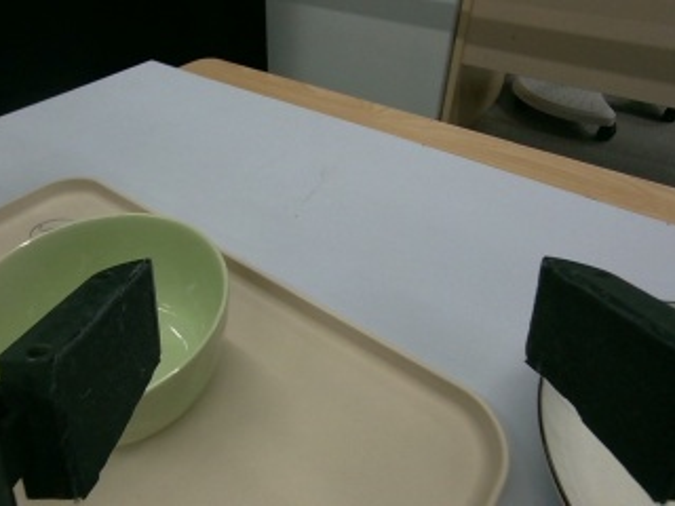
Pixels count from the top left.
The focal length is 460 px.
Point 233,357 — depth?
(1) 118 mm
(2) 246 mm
(2)
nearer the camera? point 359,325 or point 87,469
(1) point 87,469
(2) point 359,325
(1)
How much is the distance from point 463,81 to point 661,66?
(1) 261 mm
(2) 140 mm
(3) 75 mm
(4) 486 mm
(4)
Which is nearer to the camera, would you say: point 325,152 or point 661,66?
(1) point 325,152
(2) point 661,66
(1)
